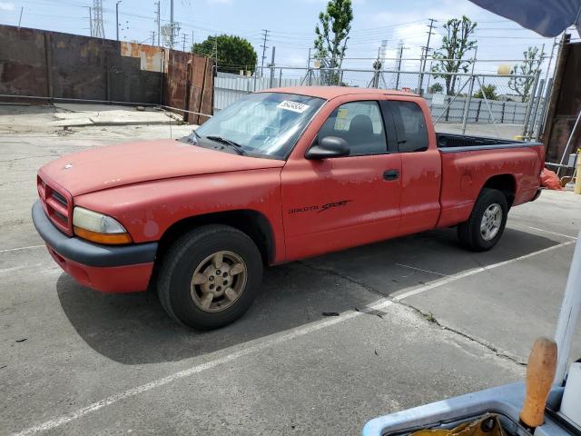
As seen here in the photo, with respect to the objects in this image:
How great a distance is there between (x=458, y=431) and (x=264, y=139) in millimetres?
2721

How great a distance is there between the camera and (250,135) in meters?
4.10

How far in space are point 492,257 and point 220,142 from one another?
3.62 metres

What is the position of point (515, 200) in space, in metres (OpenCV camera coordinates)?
(2.87, -0.23, 5.96)

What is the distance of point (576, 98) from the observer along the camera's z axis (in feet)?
37.5

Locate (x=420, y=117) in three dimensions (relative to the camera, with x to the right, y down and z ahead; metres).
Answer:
(1.36, -1.05, 4.87)

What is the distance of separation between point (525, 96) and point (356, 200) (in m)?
19.1

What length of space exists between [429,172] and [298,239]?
1.76 metres

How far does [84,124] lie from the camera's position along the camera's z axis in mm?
16016

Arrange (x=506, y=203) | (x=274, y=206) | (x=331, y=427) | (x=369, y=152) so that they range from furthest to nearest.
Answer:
(x=506, y=203) → (x=369, y=152) → (x=274, y=206) → (x=331, y=427)

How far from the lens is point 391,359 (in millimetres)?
3309

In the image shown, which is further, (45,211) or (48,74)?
(48,74)

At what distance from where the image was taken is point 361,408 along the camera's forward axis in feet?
9.05

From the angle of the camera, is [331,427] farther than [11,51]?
No

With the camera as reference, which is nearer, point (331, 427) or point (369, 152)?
point (331, 427)

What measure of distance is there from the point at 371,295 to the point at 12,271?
3386 millimetres

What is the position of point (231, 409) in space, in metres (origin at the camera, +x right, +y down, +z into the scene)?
(-0.34, 1.10, 2.70)

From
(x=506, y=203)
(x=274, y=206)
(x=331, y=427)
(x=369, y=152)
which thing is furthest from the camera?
(x=506, y=203)

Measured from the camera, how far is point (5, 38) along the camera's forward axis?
1706 cm

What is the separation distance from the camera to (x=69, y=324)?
3506 mm

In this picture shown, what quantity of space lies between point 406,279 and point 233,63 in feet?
227

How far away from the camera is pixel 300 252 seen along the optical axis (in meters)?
3.92

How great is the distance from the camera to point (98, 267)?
2.98 metres
